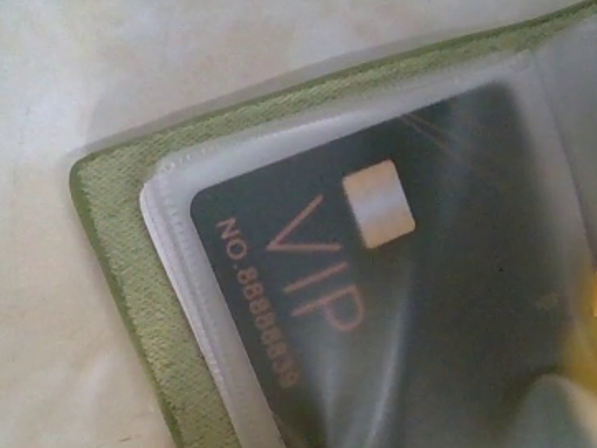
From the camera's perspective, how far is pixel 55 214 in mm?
93

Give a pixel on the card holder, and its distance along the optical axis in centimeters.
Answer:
(164, 321), 9.2 centimeters

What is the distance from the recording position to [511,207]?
103 mm

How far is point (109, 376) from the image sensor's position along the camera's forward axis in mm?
91

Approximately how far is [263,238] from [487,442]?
4.6 cm

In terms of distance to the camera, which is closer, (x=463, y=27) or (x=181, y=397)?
(x=181, y=397)

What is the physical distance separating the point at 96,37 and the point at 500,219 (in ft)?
0.22

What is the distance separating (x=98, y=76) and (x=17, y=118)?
0.042 ft

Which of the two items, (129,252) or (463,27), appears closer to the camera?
(129,252)

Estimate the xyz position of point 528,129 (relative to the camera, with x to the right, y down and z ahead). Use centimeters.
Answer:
(3.7, -1.5, 10.6)

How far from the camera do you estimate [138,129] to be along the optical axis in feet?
0.32

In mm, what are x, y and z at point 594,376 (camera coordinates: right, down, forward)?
(48, 25, 102)

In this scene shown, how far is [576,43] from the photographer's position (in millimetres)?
115

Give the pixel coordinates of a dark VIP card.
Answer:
(379, 305)

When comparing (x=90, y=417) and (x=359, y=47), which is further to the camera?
(x=359, y=47)

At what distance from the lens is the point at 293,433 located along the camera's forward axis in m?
0.09

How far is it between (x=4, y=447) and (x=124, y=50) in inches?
2.31

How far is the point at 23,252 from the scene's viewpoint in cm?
9.1

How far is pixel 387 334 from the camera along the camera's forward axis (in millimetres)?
94
